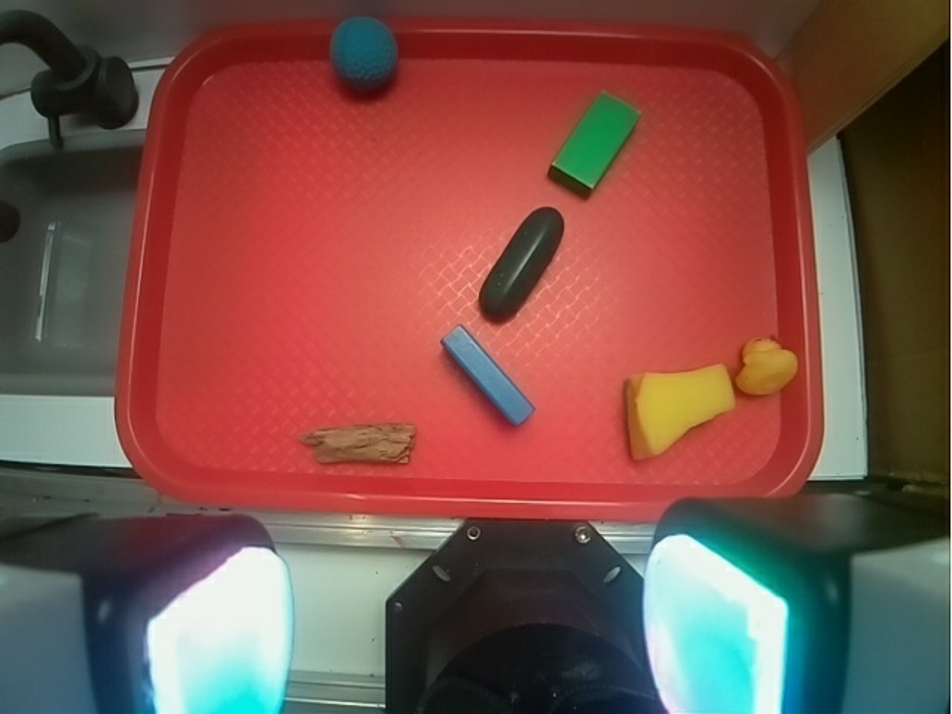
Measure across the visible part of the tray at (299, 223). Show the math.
Real size ≈ 42.2 cm
Opposite edges: (129, 261), (813, 277)
Apparent size = √((813 − 129)² + (277 − 261)²) = 684 px
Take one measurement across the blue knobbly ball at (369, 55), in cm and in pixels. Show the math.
Real size ≈ 4.1 cm
Opposite edges: (332, 55), (397, 55)
Apparent size = 397 − 332 = 65 px
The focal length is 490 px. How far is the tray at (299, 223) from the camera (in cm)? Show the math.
Depth = focal length × real size / apparent size = 490 × 42.2 / 684 = 30.2 cm
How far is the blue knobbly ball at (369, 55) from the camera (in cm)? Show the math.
Depth = focal length × real size / apparent size = 490 × 4.1 / 65 = 30.9 cm
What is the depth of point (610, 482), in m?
0.291
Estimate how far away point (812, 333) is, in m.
0.282
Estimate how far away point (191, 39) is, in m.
0.318
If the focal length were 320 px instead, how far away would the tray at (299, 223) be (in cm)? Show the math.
Depth = focal length × real size / apparent size = 320 × 42.2 / 684 = 19.7 cm
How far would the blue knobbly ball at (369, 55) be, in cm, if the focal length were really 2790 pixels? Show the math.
Depth = focal length × real size / apparent size = 2790 × 4.1 / 65 = 176.0 cm
